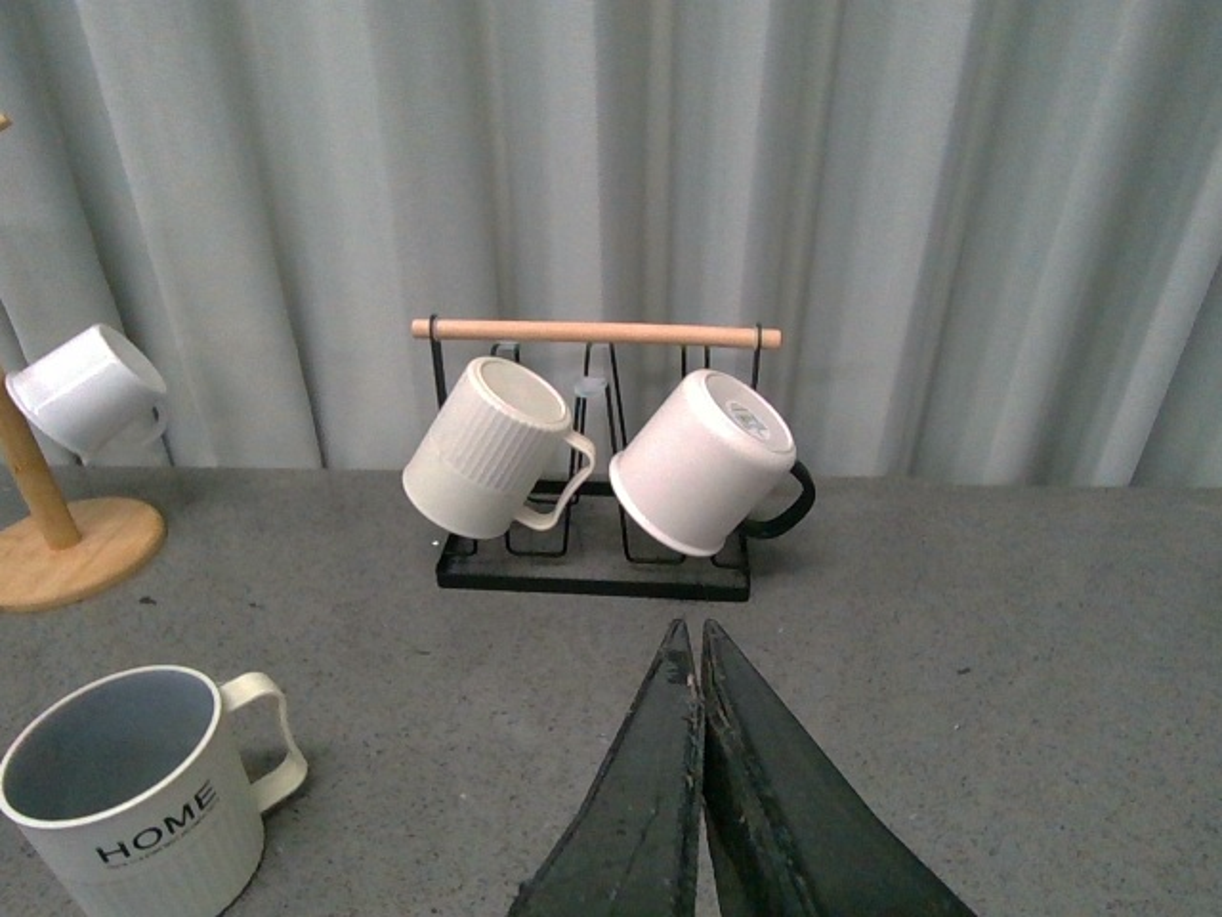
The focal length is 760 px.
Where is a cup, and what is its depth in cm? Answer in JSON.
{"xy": [711, 453], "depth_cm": 44.5}
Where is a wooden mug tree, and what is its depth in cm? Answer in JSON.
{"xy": [73, 549], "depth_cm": 57.4}
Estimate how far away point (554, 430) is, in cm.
47.3
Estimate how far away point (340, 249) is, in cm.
59.4
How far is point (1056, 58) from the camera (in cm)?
53.3
